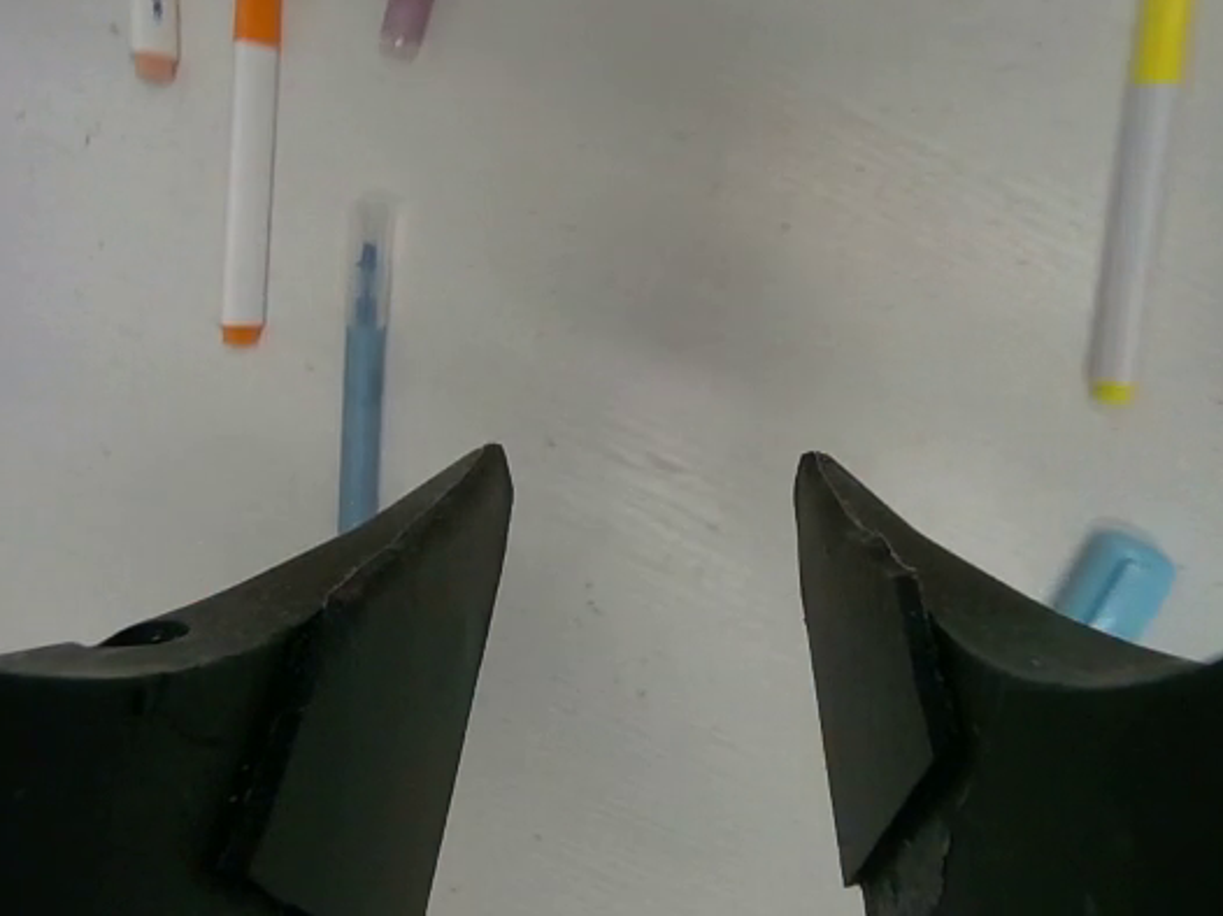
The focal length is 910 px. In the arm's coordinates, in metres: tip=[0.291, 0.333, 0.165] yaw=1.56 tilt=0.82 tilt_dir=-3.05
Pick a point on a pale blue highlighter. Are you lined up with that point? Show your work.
Pale blue highlighter: at (370, 217)
Where the gripper would land if it went straight down: (716, 391)
Offset right in the picture ≈ -0.108 m
Offset up in the picture ≈ 0.054 m
Picture right, in the arm's axes = (cos(yaw), sin(yaw)) = (cos(1.56), sin(1.56)) = (0.011, 1.000)
Picture up, in the arm's axes = (-sin(yaw), cos(yaw)) = (-1.000, 0.011)
Move = offset right × picture right + offset up × picture up = -0.108 × (0.011, 1.000) + 0.054 × (-1.000, 0.011) = (-0.055, -0.107) m
New position = tip + move = (0.291, 0.333) + (-0.055, -0.107) = (0.236, 0.226) m
Distance to move = √((-0.055)² + (-0.107)²) = 0.120 m
Lined up (within 0.02 m)? 0.120 ≥ 0.02, so no
